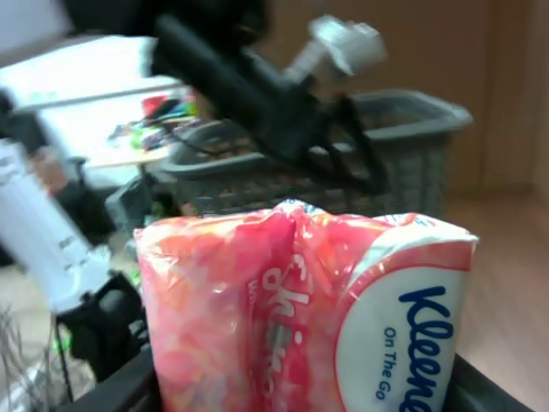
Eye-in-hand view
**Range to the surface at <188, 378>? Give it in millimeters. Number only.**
69

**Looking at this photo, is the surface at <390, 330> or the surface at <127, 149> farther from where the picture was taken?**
surface at <127, 149>

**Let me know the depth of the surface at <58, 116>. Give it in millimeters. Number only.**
2369

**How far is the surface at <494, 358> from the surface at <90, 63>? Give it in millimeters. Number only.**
2756

